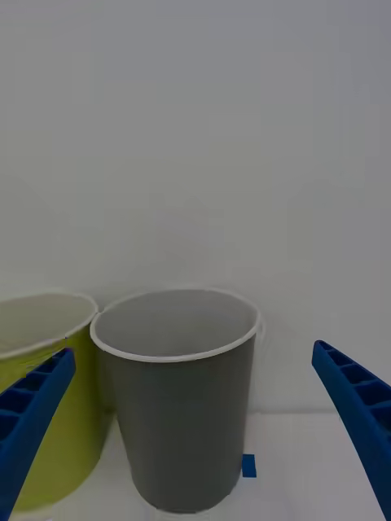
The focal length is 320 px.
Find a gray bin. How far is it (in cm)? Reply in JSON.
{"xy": [181, 380], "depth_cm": 31.7}
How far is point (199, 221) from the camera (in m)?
0.473
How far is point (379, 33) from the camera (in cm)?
40.3
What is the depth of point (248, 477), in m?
0.429
